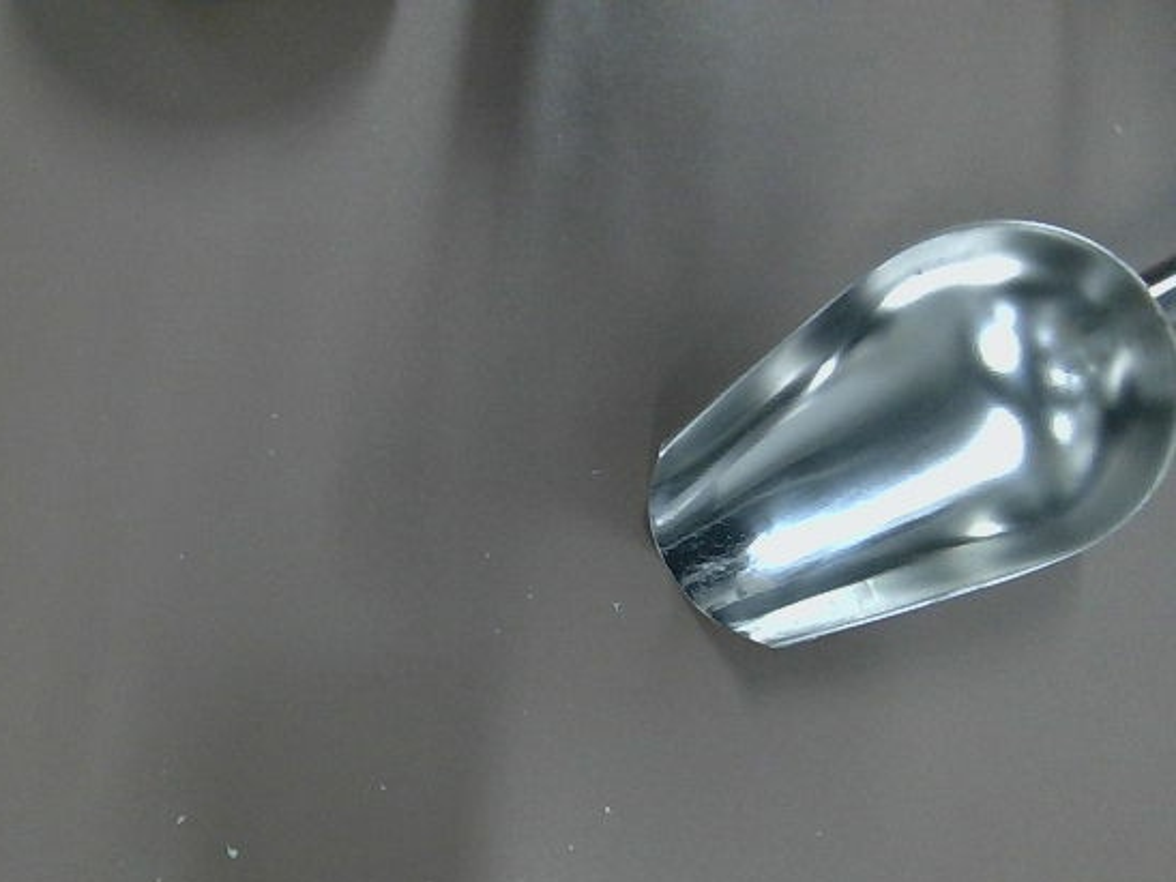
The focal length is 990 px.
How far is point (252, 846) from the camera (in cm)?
31.2
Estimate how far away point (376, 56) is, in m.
0.331
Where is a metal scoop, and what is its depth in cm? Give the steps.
Location: (917, 430)
Endpoints: (870, 270), (977, 592)
Size in the image = √((977 - 870)² + (592 - 270)²) = 339 px
Real size ≈ 9.9 cm
Depth = focal length · real size / size in the image = 990 · 9.9 / 339 = 28.9 cm
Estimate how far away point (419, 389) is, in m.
0.322
